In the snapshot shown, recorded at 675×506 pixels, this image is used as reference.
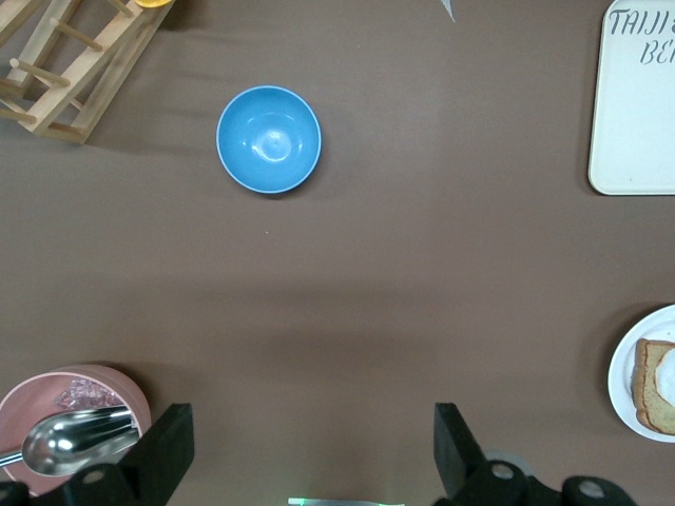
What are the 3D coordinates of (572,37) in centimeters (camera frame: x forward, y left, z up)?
(55.5, -31.7, 30.3)

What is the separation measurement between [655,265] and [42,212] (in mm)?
907

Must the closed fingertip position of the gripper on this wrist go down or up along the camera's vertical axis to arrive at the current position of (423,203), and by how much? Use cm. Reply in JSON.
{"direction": "up", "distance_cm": 14.0}

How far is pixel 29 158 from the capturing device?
577 millimetres

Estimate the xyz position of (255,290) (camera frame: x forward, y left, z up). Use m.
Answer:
(0.609, 0.127, -0.049)

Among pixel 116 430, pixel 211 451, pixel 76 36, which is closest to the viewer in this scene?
pixel 76 36

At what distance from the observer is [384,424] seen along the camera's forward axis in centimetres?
64.3

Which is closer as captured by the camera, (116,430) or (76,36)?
(76,36)

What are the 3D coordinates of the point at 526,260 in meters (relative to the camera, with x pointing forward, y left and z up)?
(0.603, -0.275, -0.005)

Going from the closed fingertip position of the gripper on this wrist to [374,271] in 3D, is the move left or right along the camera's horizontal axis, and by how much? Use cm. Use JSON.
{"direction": "right", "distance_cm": 6.1}

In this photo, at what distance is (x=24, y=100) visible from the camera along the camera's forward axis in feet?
1.84

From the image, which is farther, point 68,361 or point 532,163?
point 68,361

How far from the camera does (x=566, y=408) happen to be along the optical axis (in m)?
0.64

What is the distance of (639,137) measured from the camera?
575mm

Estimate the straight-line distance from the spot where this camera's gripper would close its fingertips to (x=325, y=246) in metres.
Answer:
0.44

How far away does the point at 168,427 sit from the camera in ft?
0.43

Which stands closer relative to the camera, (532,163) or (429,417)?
(532,163)

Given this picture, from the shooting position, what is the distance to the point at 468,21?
0.55 m

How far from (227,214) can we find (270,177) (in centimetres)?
8.7

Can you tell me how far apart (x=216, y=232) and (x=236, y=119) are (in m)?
0.16

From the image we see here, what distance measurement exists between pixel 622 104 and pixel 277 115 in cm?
48.1

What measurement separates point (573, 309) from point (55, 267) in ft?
2.56

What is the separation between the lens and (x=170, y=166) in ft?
1.90

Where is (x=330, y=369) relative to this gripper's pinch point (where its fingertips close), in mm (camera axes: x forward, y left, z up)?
(464, 5, -110)

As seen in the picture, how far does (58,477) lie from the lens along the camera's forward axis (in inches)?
22.65

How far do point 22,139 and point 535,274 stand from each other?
2.509 feet

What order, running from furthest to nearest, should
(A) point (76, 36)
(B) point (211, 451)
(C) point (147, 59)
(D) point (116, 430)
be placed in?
(B) point (211, 451), (D) point (116, 430), (C) point (147, 59), (A) point (76, 36)
